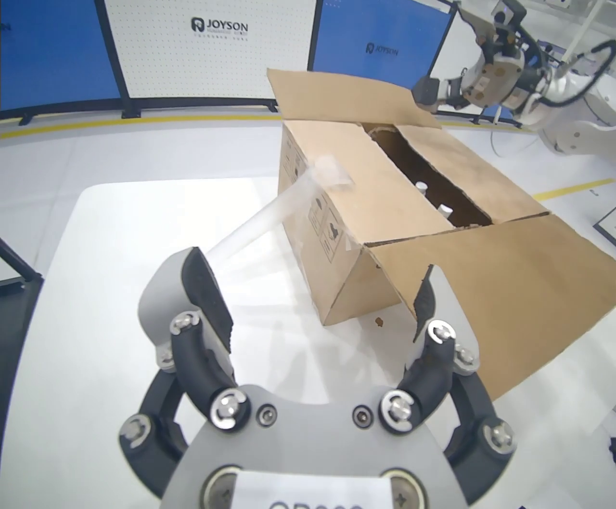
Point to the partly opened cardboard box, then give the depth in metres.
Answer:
(456, 161), 0.334 metres

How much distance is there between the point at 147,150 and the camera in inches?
59.71

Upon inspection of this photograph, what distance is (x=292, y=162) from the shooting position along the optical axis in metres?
0.304

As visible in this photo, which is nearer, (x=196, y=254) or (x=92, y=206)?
(x=196, y=254)

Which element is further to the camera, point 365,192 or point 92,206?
point 92,206

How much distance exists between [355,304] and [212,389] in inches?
9.42

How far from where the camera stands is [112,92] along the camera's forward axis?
1637mm

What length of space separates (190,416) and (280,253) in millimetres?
235

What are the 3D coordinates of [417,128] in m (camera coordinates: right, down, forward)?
(0.180, -0.216, 0.386)

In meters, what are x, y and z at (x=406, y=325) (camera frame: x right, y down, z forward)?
(0.136, 0.101, 0.328)

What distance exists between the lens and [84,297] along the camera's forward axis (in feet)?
0.899

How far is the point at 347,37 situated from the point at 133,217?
243.9 centimetres

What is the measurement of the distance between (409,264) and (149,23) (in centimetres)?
234.2

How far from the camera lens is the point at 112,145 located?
4.892ft

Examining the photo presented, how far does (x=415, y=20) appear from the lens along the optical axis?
75.79 inches

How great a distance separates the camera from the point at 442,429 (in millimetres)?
252

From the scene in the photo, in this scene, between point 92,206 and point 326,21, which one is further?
point 326,21

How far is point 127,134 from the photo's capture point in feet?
5.272
